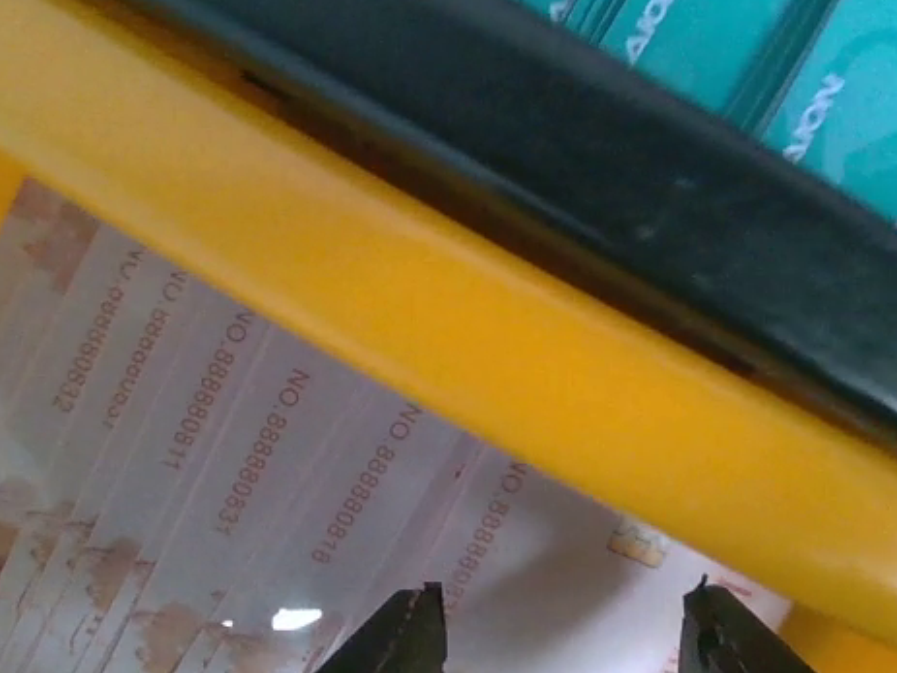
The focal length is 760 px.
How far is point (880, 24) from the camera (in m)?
0.094
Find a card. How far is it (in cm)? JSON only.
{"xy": [219, 355], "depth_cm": 10.6}
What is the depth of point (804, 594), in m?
0.044
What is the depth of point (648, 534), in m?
0.109
